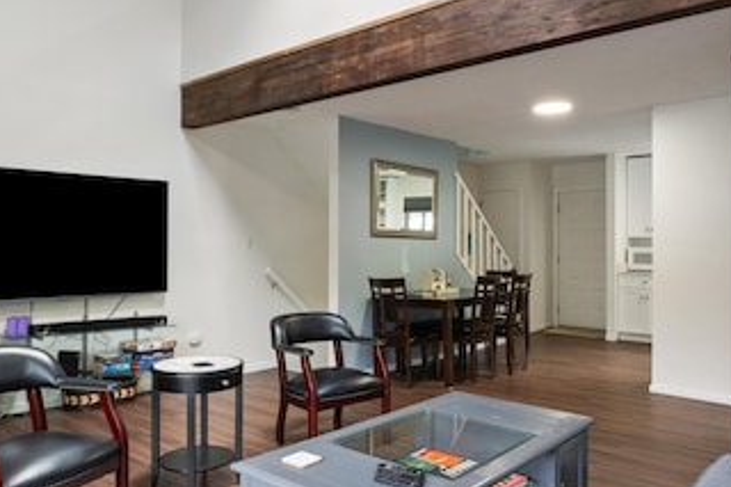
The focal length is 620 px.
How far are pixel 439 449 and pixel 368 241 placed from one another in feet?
11.8

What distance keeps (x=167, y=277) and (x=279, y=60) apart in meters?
2.08

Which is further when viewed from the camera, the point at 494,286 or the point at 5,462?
the point at 494,286

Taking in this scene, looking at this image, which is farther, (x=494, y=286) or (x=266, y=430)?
(x=494, y=286)

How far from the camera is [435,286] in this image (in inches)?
237

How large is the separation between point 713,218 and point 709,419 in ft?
4.82

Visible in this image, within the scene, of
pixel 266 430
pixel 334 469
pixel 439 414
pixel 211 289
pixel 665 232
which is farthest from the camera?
pixel 211 289

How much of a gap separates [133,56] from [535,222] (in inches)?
227

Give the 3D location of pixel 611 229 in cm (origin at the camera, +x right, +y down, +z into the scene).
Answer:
(305, -16, 756)

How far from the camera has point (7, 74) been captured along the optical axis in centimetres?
448

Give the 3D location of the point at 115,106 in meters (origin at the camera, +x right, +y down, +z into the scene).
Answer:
(-1.94, -1.07, 5.02)

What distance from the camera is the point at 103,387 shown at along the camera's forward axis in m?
2.50

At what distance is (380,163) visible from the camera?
579cm

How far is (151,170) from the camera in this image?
5228 mm

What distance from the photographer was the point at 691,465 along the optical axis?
10.5 ft

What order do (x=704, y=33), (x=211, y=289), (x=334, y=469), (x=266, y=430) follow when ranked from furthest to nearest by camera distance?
(x=211, y=289), (x=266, y=430), (x=704, y=33), (x=334, y=469)

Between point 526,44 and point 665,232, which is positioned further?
point 665,232

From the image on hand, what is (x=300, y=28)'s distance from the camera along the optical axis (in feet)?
14.2

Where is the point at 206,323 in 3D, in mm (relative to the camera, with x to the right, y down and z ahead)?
(-1389, 716, 5573)

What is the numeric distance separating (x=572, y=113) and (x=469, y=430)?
3.62 meters

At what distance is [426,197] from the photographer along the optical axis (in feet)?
20.9

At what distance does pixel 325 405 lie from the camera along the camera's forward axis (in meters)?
3.42

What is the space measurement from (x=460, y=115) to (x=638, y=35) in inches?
89.3
